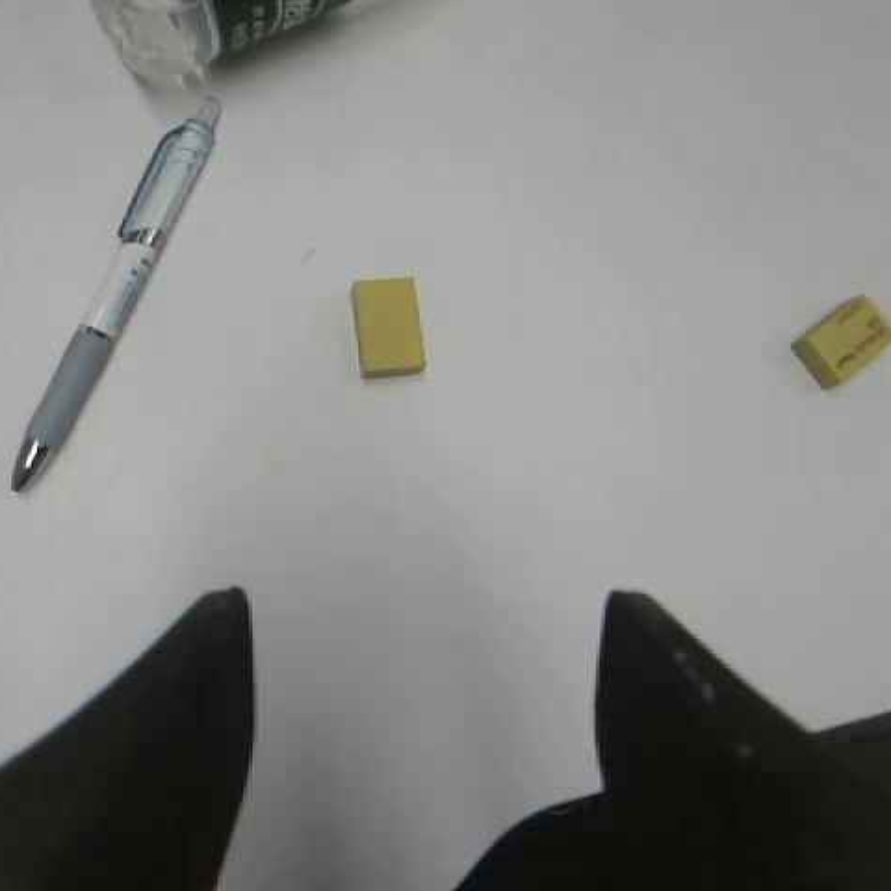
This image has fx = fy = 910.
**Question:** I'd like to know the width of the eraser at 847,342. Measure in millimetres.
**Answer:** 22

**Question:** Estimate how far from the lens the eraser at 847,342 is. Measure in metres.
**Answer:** 0.334

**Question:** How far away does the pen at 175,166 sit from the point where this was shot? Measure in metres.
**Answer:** 0.310

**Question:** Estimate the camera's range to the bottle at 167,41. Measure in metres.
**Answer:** 0.295

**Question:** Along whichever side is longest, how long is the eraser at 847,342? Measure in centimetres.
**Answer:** 3.4

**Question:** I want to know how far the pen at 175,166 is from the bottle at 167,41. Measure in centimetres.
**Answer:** 3.9

